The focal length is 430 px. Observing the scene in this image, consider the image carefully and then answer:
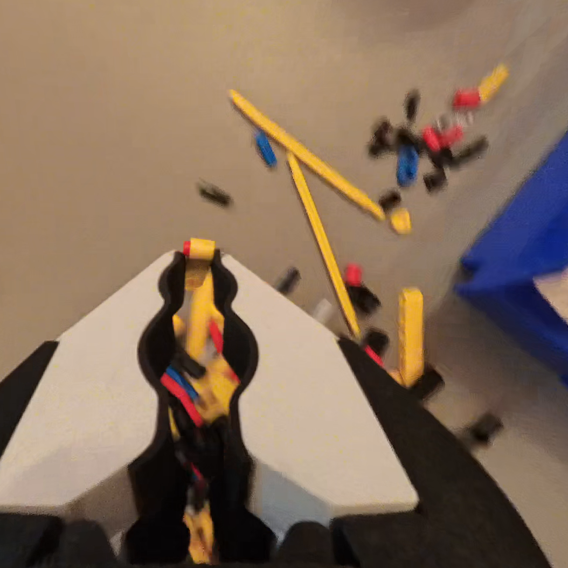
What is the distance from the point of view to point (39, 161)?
18.8cm

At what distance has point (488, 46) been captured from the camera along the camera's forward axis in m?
0.221

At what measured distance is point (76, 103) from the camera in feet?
0.623

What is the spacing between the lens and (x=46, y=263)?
0.627ft

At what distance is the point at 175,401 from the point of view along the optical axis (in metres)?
0.197

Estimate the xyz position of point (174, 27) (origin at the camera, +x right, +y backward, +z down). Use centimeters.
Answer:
(-5.2, -19.6, -11.5)

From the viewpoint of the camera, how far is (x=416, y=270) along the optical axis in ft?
0.730

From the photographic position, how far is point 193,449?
0.639 feet

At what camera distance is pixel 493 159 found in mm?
225

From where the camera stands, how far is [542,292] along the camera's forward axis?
0.165m

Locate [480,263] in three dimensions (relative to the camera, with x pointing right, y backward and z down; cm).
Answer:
(7.7, -20.1, -0.7)

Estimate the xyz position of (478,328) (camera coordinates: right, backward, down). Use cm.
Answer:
(8.8, -22.9, 2.3)
